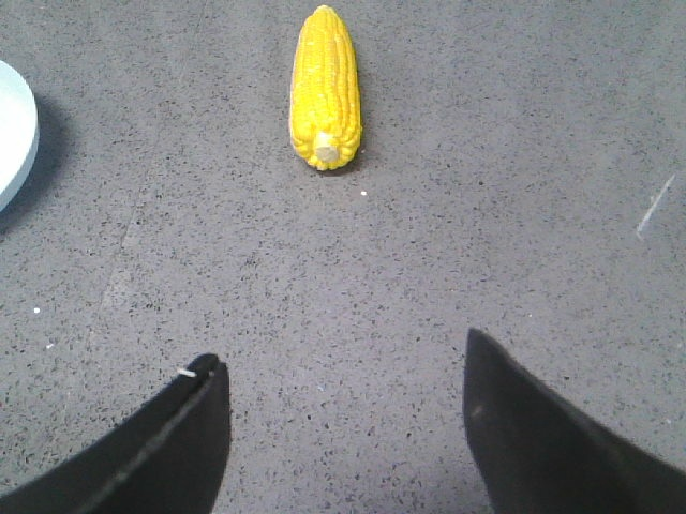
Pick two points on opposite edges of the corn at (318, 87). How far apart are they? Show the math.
True span ≈ 4.7 cm
Edges: (292, 87), (358, 87)
Span in the image = 358 - 292 = 66 px
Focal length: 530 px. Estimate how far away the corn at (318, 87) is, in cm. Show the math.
Distance = focal length · true span / span in the image = 530 · 4.7 / 66 = 37.7 cm
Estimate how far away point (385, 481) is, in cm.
25.5
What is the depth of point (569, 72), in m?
0.444
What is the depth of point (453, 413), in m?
0.274
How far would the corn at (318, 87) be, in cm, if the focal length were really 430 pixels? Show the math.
Distance = focal length · true span / span in the image = 430 · 4.7 / 66 = 30.6 cm
